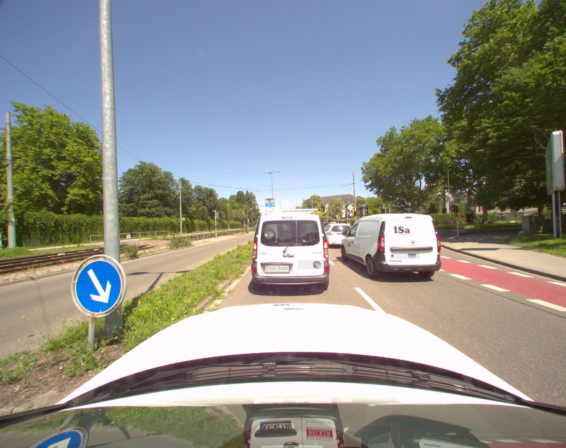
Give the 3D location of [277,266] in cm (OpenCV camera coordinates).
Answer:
(-19, 89, 443)

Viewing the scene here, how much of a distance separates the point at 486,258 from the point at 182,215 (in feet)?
158

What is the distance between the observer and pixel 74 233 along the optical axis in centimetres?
2155

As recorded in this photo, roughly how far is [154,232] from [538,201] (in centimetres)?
4702

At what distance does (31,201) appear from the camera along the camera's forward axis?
2419 centimetres

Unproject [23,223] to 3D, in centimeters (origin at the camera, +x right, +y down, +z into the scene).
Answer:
(-2135, 6, 1714)

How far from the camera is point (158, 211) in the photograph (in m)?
41.3

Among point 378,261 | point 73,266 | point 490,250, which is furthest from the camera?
point 490,250

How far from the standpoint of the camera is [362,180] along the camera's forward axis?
40.5 meters

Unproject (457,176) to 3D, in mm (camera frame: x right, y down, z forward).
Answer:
(28686, -7636, 35603)

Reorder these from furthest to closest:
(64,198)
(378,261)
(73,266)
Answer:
(64,198)
(73,266)
(378,261)

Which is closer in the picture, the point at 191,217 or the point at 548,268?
the point at 548,268

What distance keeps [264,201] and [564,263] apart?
2306 cm

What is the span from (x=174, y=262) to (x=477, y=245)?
1586 centimetres

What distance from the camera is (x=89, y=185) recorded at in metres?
23.6

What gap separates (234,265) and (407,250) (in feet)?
16.4

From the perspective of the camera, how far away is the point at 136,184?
150 ft

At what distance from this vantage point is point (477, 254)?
8976 millimetres

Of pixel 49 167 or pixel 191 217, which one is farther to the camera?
pixel 191 217

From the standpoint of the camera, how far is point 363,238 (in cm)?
644

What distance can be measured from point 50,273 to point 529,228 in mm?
29214

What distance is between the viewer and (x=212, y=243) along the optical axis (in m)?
20.0
